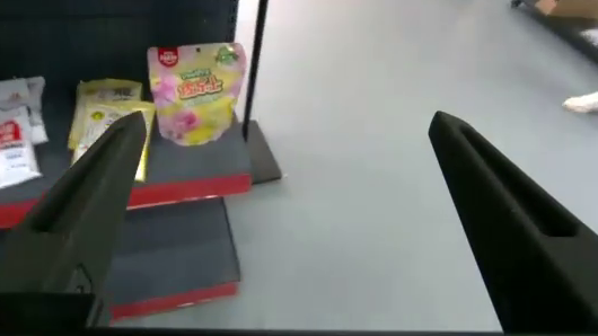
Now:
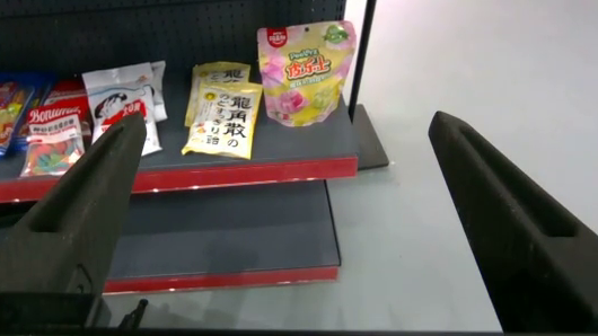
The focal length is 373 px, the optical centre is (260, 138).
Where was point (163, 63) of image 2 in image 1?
[41, 80]
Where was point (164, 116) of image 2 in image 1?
[43, 138]
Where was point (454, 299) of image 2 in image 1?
[341, 297]
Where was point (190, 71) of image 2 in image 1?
[73, 89]
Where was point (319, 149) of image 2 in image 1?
[215, 167]
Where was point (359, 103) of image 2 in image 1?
[252, 119]
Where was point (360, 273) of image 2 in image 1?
[258, 285]
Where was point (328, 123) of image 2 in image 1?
[223, 141]
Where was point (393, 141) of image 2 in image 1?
[283, 155]
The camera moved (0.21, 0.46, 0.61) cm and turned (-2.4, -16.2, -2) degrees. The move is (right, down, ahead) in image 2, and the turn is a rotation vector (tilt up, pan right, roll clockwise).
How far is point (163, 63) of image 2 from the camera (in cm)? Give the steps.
In image 1: (41, 80)
Lens distortion: small
Without the rotation = (41, 80) rotated by (2.4, 16.2, 2) degrees = (167, 66)
Disparity in x = 167 - 163 = 4 px, too small to triangulate
Estimated depth ≈ 85.9 cm
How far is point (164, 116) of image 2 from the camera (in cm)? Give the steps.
In image 1: (43, 138)
Lens distortion: small
Without the rotation = (43, 138) rotated by (2.4, 16.2, 2) degrees = (167, 118)
Disparity in x = 167 - 164 = 3 px, too small to triangulate
Estimated depth ≈ 75.3 cm
